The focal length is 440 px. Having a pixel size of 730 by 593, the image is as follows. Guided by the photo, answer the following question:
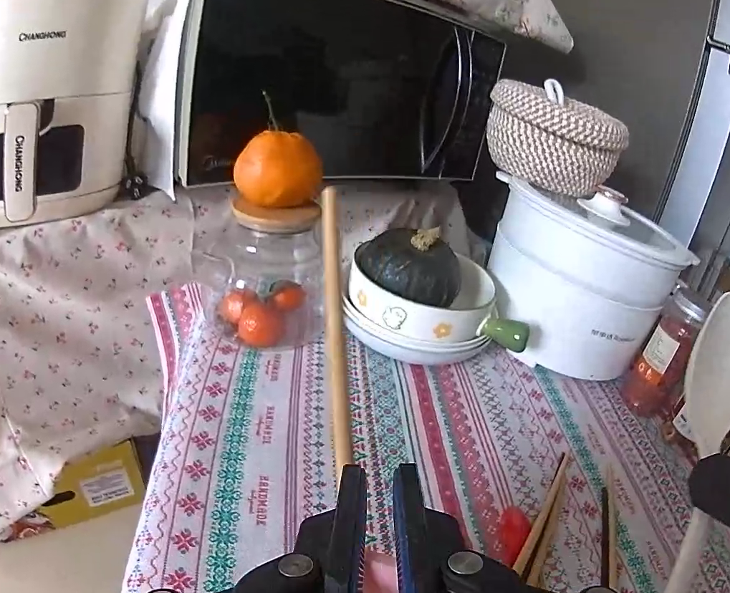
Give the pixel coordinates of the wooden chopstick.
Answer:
(334, 311)

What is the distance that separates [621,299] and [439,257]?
0.192 m

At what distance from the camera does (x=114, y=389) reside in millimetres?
527

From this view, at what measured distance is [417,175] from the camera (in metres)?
0.635

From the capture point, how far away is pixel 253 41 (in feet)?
1.308

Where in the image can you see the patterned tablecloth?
(251, 456)

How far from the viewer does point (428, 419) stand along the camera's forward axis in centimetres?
37.1

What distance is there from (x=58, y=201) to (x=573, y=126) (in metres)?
0.557

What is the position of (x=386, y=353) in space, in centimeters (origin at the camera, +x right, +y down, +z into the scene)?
(2.1, 5.5, 42.7)

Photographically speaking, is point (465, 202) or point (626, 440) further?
point (465, 202)

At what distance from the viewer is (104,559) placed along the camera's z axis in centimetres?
44.8

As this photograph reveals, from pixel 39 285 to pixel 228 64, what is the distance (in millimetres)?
318

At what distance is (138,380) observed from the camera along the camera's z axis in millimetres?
548

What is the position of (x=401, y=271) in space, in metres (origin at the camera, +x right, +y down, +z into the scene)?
(0.034, -0.023, 0.409)

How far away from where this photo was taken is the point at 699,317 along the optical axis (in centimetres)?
36.5

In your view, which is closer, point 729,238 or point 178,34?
point 178,34

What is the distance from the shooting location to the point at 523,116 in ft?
1.404

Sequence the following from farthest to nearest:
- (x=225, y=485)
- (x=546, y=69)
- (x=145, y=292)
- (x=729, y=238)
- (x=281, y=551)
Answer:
1. (x=729, y=238)
2. (x=546, y=69)
3. (x=145, y=292)
4. (x=225, y=485)
5. (x=281, y=551)

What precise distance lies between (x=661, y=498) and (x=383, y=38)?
23.57 inches
